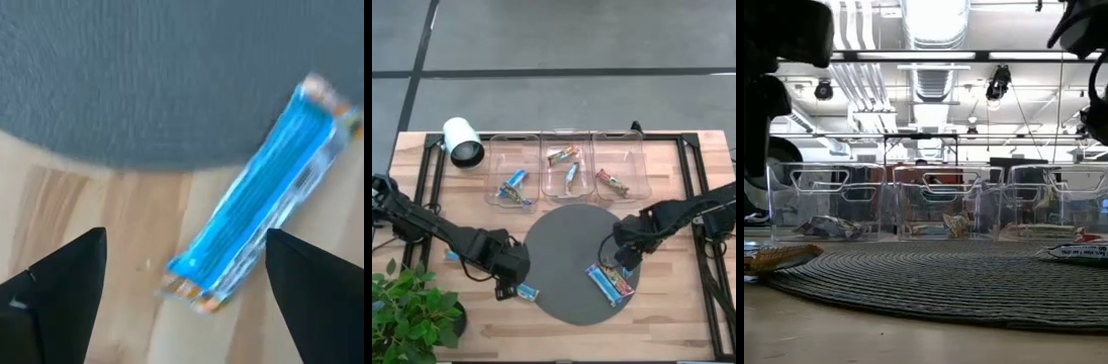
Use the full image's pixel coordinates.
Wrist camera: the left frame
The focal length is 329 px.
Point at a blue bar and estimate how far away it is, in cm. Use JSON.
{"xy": [260, 197], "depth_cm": 16.9}
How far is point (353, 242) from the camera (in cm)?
18.6
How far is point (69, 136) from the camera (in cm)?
17.0
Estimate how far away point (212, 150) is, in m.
0.175
